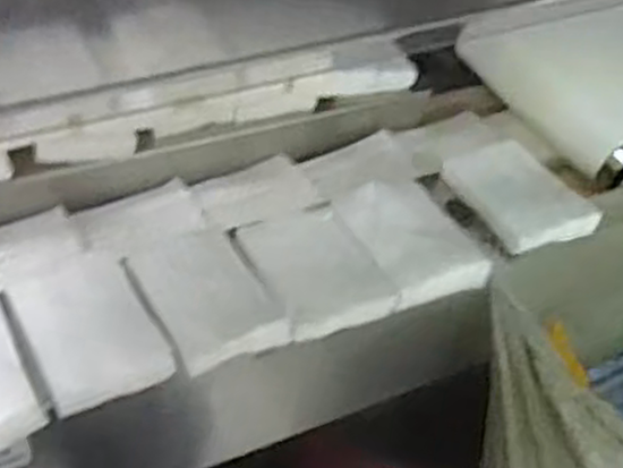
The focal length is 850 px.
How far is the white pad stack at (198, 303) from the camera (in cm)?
56.2
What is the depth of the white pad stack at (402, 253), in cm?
61.3
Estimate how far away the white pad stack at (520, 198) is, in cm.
65.1
